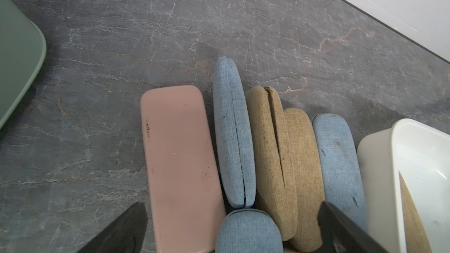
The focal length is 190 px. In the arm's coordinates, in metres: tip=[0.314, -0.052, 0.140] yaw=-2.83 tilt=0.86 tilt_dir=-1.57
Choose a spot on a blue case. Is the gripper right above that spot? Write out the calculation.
Blue case: at (233, 131)
Spot straight below the gripper: (198, 192)
Error right in the image ~ 0.027 m
Error up in the image ~ 0.054 m
Image right, in the arm's axes = (cos(yaw), sin(yaw)) = (cos(-2.83), sin(-2.83)) = (-0.952, -0.307)
Image up, in the arm's axes = (-sin(yaw), cos(yaw)) = (0.307, -0.952)
Move = error right * image right + error up * image up = 0.027 * (-0.952, -0.307) + 0.054 * (0.307, -0.952) = (-0.009, -0.060) m
Target = tip + move = (0.314, -0.052) + (-0.009, -0.060) = (0.305, -0.112) m
Length of the move = sqrt((-0.009)**2 + (-0.060)**2) = 0.061 m
Lined up (within 0.02 m)? 0.061 >= 0.02, so no
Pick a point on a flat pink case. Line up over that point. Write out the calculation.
Flat pink case: at (176, 165)
Spot straight below the gripper: (198, 192)
Error right in the image ~ -0.024 m
Error up in the image ~ 0.023 m
Image right, in the arm's axes = (cos(yaw), sin(yaw)) = (cos(-2.83), sin(-2.83)) = (-0.952, -0.307)
Image up, in the arm's axes = (-sin(yaw), cos(yaw)) = (0.307, -0.952)
Move = error right * image right + error up * image up = -0.024 * (-0.952, -0.307) + 0.023 * (0.307, -0.952) = (0.030, -0.015) m
Target = tip + move = (0.314, -0.052) + (0.030, -0.015) = (0.344, -0.067) m
Length of the move = sqrt(0.030**2 + (-0.015)**2) = 0.034 m
Lined up to begin with (within 0.02 m)? 0.034 >= 0.02, so no
